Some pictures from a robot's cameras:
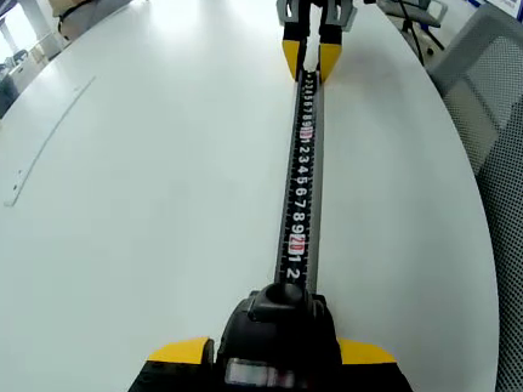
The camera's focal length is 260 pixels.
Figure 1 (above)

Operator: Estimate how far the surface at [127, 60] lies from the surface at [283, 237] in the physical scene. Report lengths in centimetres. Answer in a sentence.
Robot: My estimate is 48.0cm.
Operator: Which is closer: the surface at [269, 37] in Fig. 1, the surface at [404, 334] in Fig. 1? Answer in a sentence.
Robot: It's the surface at [404, 334] in Fig. 1.
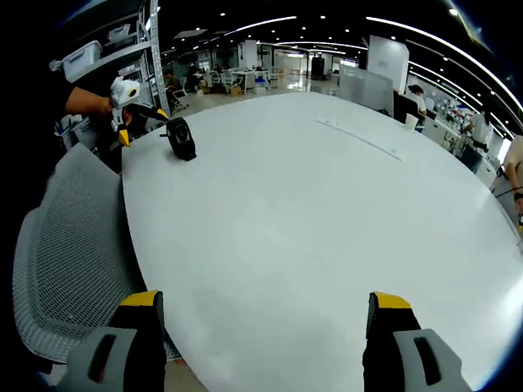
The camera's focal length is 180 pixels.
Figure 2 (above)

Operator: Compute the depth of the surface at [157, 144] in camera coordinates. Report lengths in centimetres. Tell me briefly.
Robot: Maybe 43.5cm.
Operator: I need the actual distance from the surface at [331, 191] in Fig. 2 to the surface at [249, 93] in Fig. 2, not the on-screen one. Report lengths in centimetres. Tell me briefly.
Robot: Best guess: 450.4cm.
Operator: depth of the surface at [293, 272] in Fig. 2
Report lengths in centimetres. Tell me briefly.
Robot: Somewhere near 17.6cm.
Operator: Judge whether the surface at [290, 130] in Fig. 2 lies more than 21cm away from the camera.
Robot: yes
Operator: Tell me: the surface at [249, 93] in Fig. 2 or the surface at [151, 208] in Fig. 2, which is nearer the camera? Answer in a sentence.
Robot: The surface at [151, 208] in Fig. 2 is closest.
